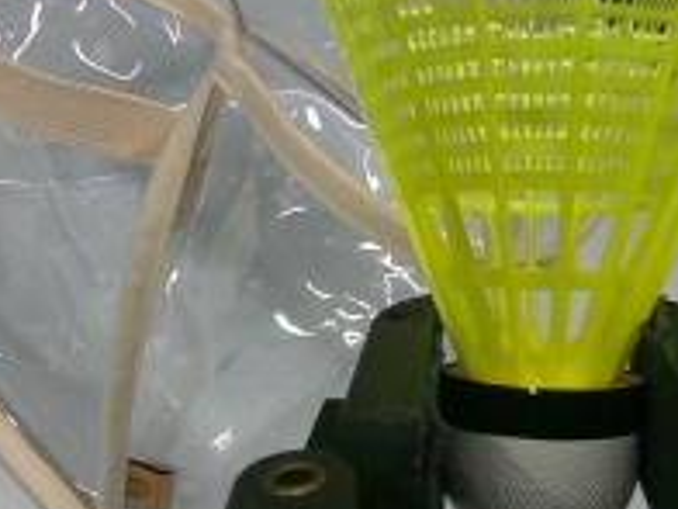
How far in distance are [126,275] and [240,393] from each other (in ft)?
0.411

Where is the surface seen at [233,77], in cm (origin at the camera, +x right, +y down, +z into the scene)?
(-2.5, -4.4, 20.2)

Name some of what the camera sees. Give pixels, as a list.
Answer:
- shuttlecock (548,212)

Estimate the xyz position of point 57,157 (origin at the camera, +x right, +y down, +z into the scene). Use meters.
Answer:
(-0.136, -0.047, 0.405)

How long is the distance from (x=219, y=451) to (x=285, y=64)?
0.224m

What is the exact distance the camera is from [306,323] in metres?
0.367

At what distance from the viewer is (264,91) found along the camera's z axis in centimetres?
19.3

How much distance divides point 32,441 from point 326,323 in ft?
0.437

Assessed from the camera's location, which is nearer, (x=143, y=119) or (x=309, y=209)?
(x=143, y=119)

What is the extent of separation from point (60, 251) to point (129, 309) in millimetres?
157

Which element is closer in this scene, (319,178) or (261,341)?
(319,178)

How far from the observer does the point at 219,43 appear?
21.2 cm

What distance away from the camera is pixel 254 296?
1.230ft

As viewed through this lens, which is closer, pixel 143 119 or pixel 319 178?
pixel 319 178

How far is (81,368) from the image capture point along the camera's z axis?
0.360m

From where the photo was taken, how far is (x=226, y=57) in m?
0.205

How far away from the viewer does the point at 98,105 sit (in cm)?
25.0

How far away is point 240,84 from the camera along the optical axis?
0.200 meters
